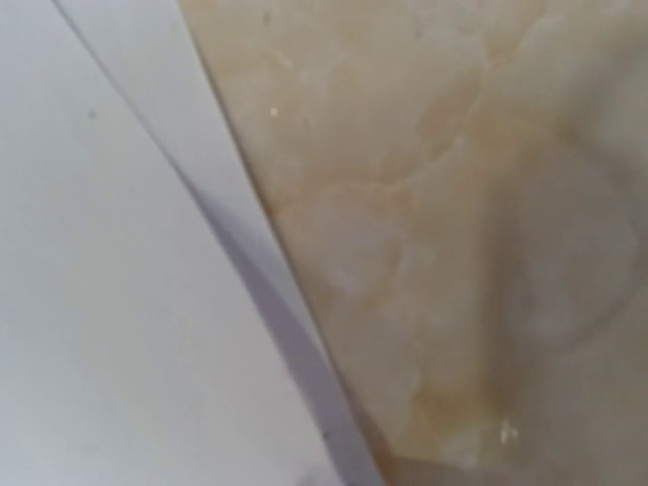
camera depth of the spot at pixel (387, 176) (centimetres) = 10
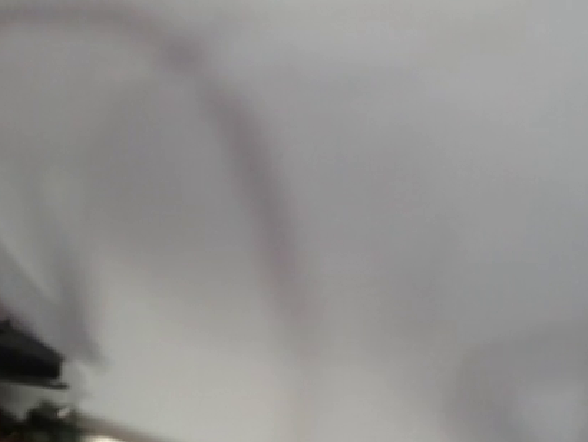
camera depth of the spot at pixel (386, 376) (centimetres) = 14
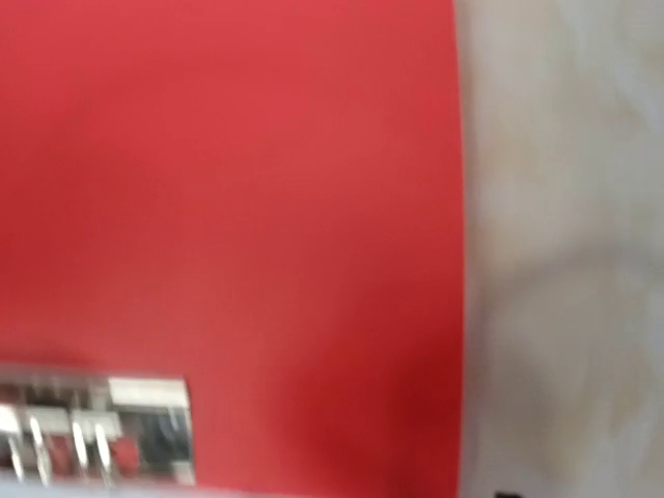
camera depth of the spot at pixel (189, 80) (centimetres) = 14
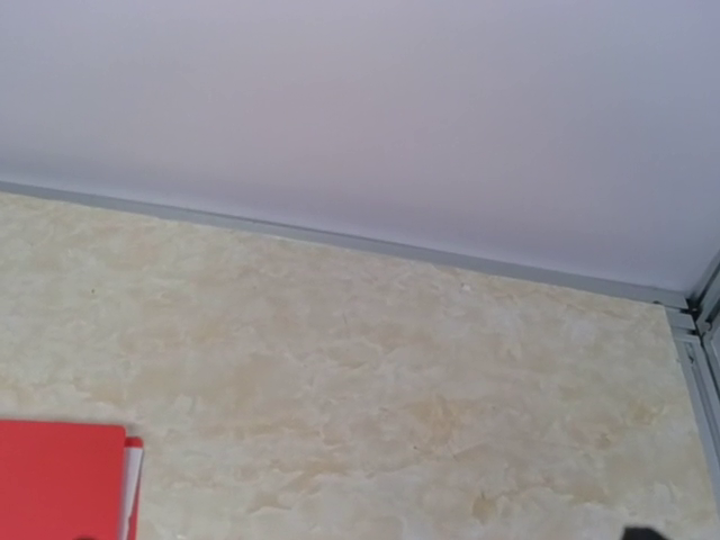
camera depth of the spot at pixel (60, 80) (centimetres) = 51
